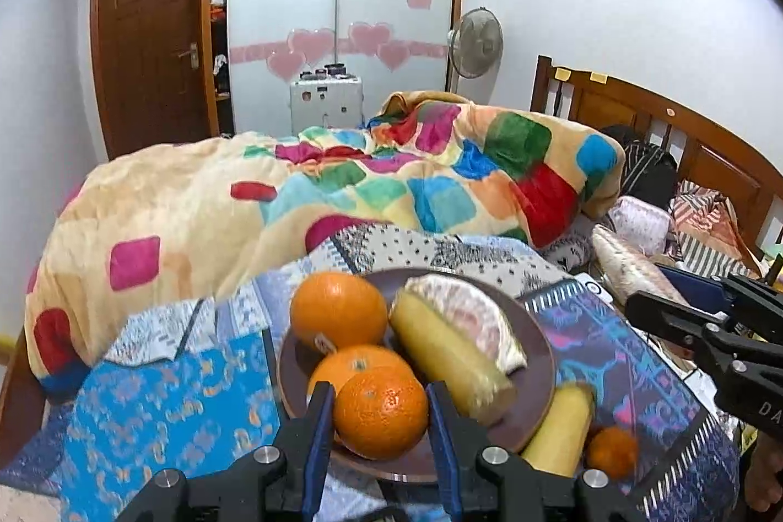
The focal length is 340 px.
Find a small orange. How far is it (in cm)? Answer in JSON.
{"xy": [336, 369], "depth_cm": 17.7}
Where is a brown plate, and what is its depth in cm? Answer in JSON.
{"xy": [535, 381], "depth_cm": 21.1}
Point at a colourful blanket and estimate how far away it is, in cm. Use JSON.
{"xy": [162, 224], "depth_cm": 43.6}
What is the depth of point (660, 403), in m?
0.204
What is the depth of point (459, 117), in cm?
72.4
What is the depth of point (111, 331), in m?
0.372
